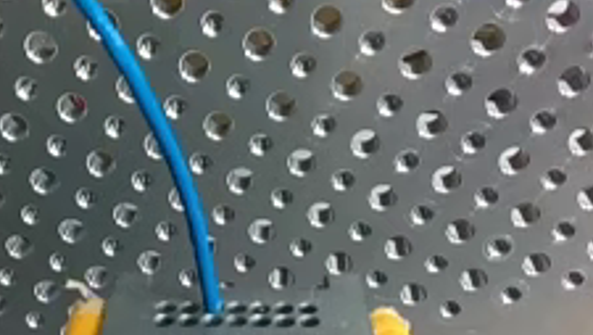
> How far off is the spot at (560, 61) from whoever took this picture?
around 22.9 cm
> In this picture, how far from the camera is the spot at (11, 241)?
around 25.7 cm
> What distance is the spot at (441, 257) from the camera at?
around 26.2 cm
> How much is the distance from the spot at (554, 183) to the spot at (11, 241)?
around 17.4 cm
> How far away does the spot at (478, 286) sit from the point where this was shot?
around 26.7 cm
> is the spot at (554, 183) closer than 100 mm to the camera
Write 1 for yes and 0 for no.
0
